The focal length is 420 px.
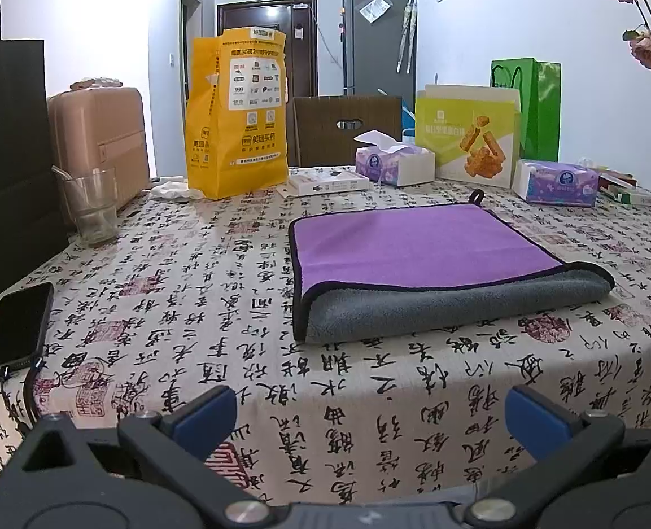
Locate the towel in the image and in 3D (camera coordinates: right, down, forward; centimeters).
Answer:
(431, 265), at (11.0, 0.1, 42.9)

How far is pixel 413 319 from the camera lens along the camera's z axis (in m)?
0.316

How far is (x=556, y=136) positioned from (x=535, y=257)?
505mm

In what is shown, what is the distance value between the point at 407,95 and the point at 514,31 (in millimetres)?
1848

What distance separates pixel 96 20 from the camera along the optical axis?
94.57 inches

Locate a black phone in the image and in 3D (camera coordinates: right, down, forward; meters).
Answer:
(16, 330), at (-0.303, 0.058, 0.326)

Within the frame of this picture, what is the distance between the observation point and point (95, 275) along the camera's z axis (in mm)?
460

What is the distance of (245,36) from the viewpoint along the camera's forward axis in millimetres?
652

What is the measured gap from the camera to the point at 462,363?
0.908 ft

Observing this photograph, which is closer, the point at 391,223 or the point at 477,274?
the point at 477,274

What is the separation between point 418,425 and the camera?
0.265 meters

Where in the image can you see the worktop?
(177, 305)

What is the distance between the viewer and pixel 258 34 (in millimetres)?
660

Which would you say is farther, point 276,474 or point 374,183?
point 374,183

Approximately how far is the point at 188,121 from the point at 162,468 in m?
0.801

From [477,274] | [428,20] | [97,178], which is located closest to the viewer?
[477,274]

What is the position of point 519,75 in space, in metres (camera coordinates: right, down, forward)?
(0.397, -0.409, 0.762)

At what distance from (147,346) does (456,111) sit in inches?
27.83

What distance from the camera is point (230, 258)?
0.482 metres

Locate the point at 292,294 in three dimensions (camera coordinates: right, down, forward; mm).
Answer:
(-31, 28, 391)
